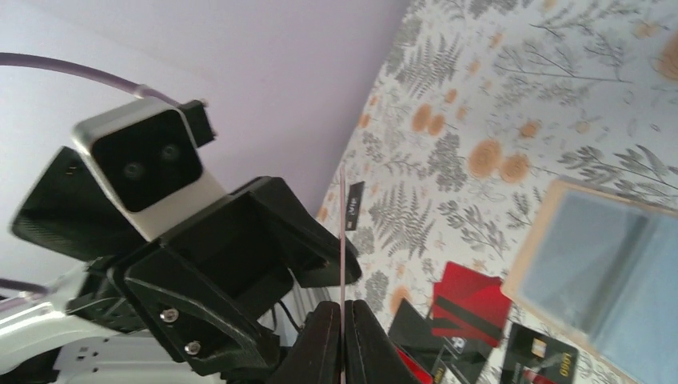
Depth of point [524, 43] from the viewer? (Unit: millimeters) It's roughly 349 millimeters from the lens.
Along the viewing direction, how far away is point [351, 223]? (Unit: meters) Roughly 0.587 meters from the viewpoint.
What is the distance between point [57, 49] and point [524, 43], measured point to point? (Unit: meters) Around 0.653 meters, point to point.
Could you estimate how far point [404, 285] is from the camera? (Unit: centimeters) Somewhere near 42.1 centimeters.
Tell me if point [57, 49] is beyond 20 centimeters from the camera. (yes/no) yes
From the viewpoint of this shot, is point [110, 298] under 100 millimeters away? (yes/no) no
